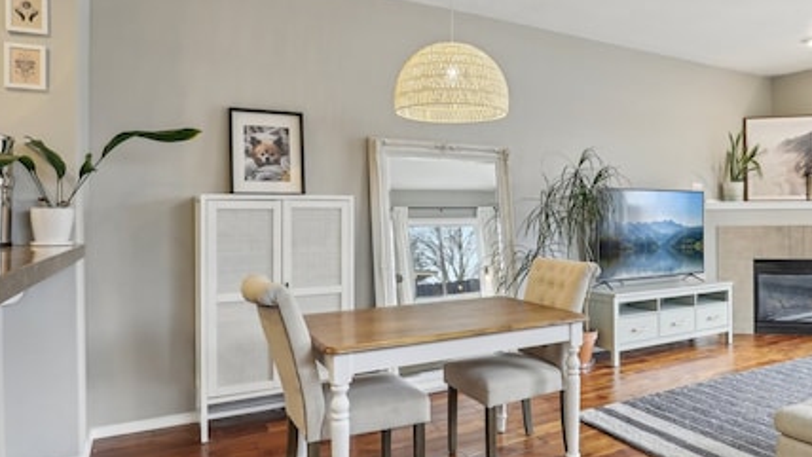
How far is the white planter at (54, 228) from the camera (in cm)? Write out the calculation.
Opposite edges: (29, 220), (74, 220)
True size ≈ 20.4 cm
Size in pixels = 74 − 29 = 45 px
Focal length ≈ 570 px
Distance = focal length × true size / size in pixels = 570 × 20.4 / 45 = 258.4 cm
